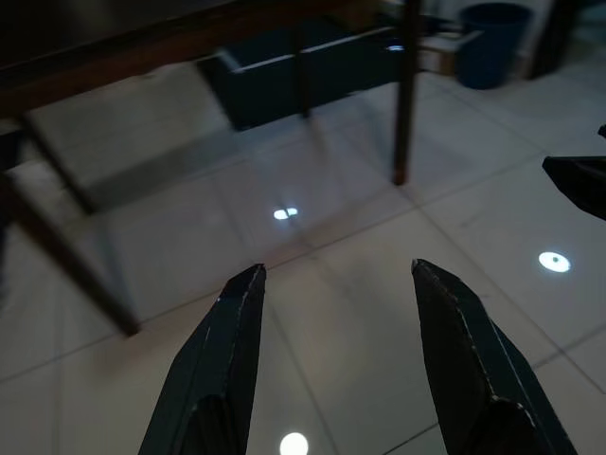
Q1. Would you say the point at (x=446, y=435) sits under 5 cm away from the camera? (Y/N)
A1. N.

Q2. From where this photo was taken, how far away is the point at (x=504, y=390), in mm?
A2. 67 mm.

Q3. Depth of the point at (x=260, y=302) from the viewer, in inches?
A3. 3.9 in.

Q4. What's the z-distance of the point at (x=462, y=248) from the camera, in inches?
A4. 43.7 in.

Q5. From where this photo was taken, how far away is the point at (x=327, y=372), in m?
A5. 0.927 m.

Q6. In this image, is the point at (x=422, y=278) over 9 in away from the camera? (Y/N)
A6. N.

